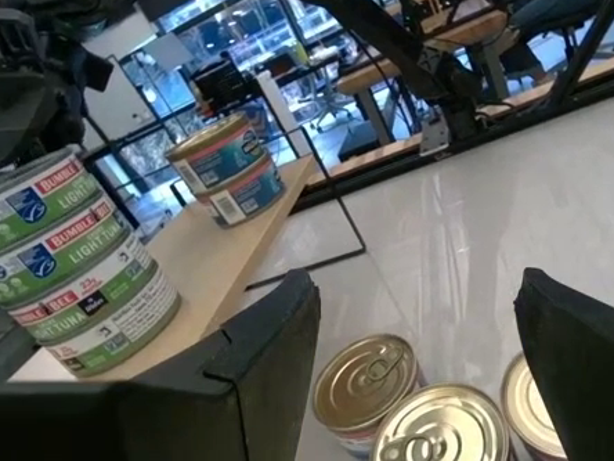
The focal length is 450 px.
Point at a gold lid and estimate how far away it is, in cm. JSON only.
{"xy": [445, 425], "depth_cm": 27.1}
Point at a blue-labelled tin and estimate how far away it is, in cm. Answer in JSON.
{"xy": [212, 157], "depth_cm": 39.7}
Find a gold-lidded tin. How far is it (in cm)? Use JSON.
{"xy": [526, 411], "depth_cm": 25.7}
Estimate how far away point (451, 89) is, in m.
0.690
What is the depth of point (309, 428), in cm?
37.6
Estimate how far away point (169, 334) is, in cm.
29.3
